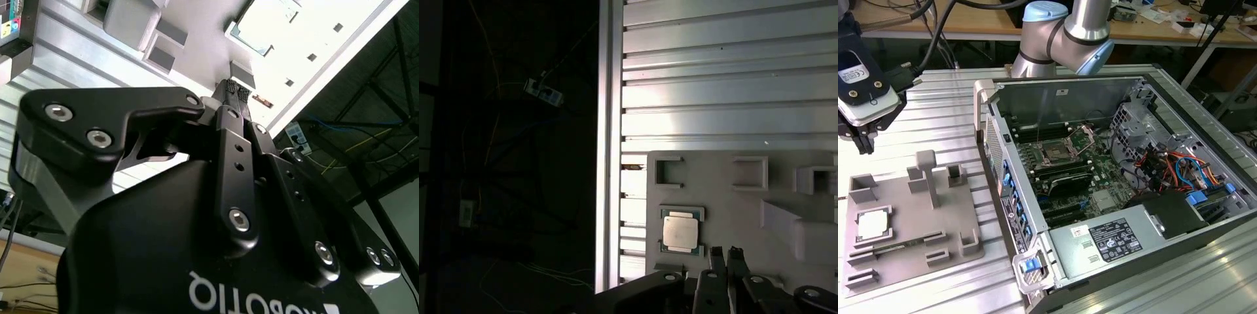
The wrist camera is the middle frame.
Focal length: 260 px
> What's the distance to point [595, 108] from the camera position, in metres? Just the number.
1.23
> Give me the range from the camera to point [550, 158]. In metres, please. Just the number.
1.28
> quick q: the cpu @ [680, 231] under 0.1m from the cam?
no
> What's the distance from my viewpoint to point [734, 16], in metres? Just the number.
0.33
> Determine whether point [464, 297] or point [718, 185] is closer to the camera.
point [718, 185]
